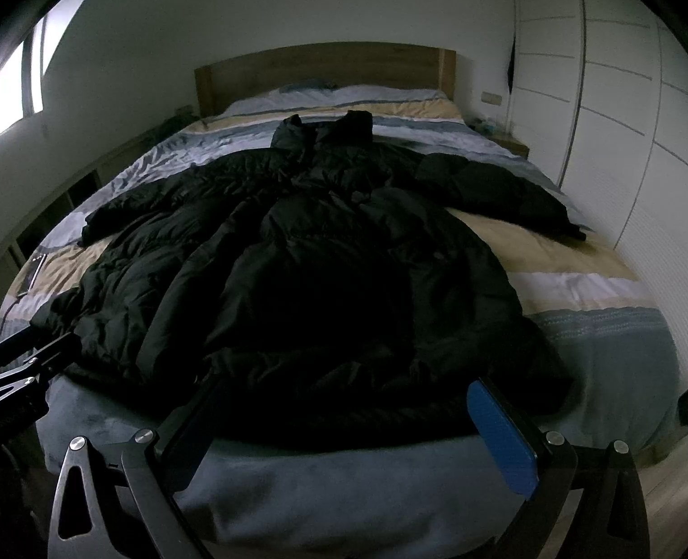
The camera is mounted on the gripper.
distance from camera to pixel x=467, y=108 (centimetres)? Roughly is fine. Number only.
164
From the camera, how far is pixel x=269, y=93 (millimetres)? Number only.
1509
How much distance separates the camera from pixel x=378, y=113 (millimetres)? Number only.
1304
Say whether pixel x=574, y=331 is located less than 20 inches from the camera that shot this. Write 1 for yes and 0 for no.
1
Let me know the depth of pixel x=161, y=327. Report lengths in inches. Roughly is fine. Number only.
7
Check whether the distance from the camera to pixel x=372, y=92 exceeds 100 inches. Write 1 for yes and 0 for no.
0
